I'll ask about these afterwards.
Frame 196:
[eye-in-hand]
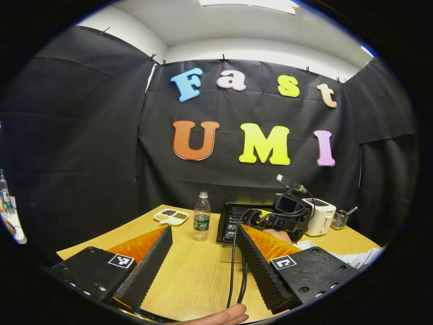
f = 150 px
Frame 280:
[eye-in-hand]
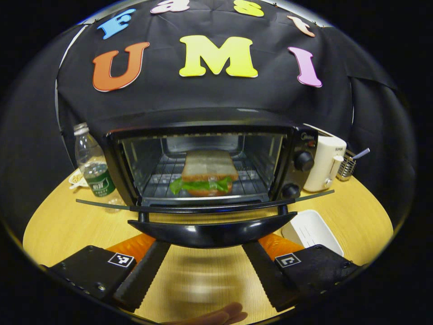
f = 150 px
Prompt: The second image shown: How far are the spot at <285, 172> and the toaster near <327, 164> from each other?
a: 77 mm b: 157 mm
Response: b

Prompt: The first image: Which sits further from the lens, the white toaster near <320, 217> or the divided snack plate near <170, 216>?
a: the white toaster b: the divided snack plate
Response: b

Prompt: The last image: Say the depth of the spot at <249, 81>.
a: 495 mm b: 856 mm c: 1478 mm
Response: a

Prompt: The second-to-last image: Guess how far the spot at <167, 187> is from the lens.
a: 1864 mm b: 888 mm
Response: b

